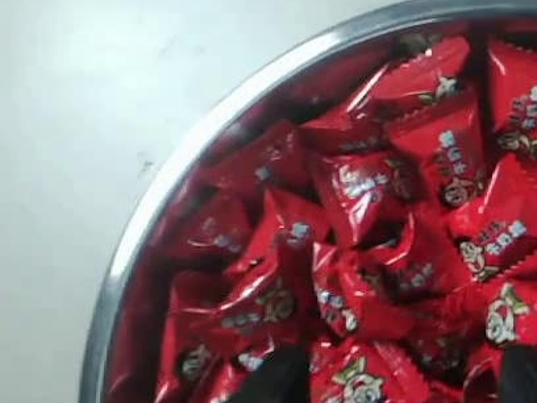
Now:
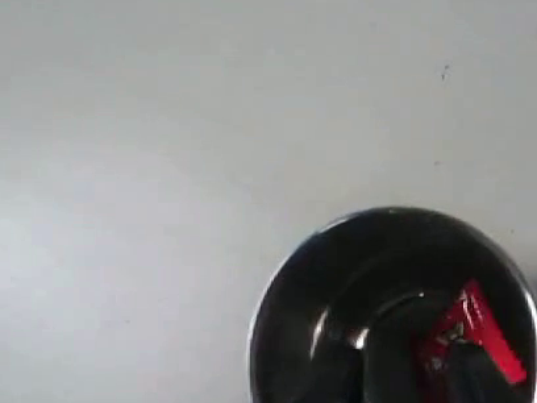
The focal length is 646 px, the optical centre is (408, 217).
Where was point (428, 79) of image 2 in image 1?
out of view
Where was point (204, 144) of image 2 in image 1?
out of view
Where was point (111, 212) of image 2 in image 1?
out of view
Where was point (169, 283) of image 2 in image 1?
out of view
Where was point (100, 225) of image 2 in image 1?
out of view
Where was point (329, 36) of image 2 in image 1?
out of view
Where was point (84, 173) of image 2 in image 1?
out of view
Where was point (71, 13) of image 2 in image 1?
out of view
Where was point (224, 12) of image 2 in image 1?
out of view
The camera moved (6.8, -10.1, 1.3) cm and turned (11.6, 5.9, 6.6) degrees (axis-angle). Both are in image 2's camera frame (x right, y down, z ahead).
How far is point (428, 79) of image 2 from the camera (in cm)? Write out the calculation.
Same point in image 1: out of view, so can't triangulate
Estimated depth ≈ 24.0 cm
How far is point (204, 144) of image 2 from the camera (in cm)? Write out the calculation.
Same point in image 1: out of view, so can't triangulate
Estimated depth ≈ 24.9 cm
